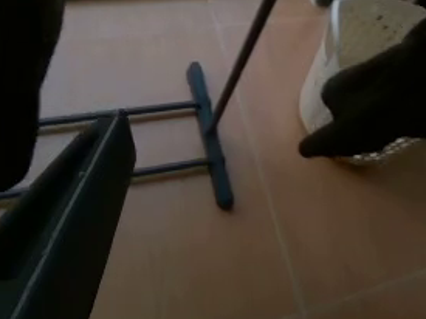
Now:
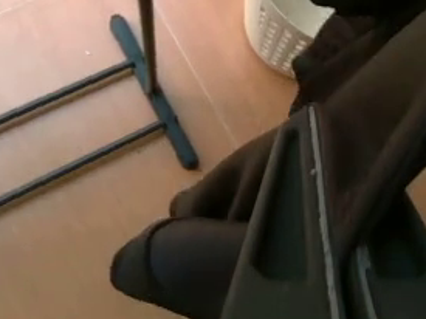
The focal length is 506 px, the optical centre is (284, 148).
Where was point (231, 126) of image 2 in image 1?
[267, 182]
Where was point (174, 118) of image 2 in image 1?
[221, 159]
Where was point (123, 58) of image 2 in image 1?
[190, 98]
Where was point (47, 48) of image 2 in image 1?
[129, 74]
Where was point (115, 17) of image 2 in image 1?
[194, 64]
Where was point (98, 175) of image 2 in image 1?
[141, 191]
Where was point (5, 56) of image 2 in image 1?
[93, 70]
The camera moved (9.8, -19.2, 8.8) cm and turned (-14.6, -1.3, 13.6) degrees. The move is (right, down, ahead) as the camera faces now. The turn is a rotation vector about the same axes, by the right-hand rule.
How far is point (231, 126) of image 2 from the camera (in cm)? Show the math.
In image 1: (267, 182)
Lens distortion: small
Corrected for the turn = (267, 182) rotated by (14.6, 1.3, -13.6) degrees = (271, 55)
Disparity in y = 55 - 126 = -71 px
Pixels from centre = 55 - 148 = -93 px
Depth = (focal length · move down - pixels from centre · move ahead) / disparity = (506 · (-19.2) - (-93) · 8.8) / (-71) = (-9715.2 - (-818.4)) / (-71) = -8896.8 / (-71) = 125.3 cm
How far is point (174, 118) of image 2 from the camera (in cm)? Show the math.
In image 1: (221, 159)
Lens distortion: small
Corrected for the turn = (221, 159) rotated by (14.6, 1.3, -13.6) degrees = (220, 43)
Disparity in y = 43 - 118 = -75 px
Pixels from centre = 43 - 148 = -105 px
Depth = (focal length · move down - pixels from centre · move ahead) / disparity = (506 · (-19.2) - (-105) · 8.8) / (-75) = (-9715.2 - (-924)) / (-75) = -8791.2 / (-75) = 117.2 cm
